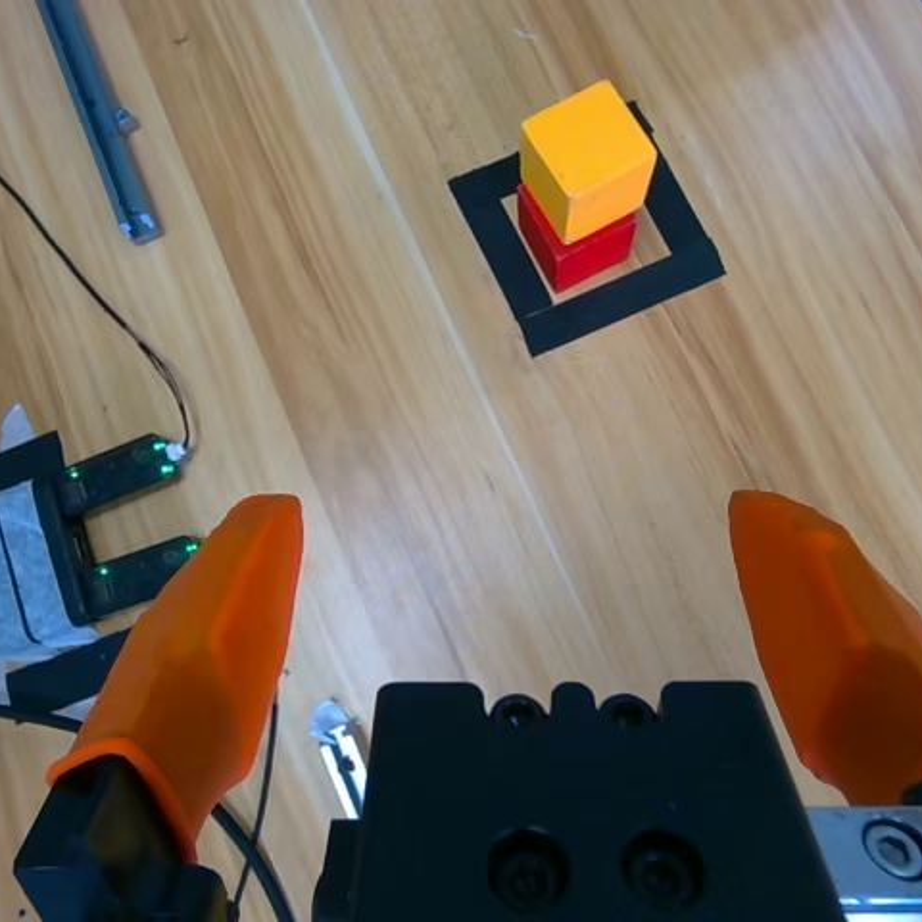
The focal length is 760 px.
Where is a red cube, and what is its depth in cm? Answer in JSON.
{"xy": [567, 264], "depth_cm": 34.1}
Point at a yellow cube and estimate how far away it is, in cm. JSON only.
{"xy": [588, 154], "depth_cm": 28.9}
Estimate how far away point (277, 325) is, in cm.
37.1
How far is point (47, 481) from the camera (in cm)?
35.0
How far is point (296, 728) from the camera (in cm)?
34.3
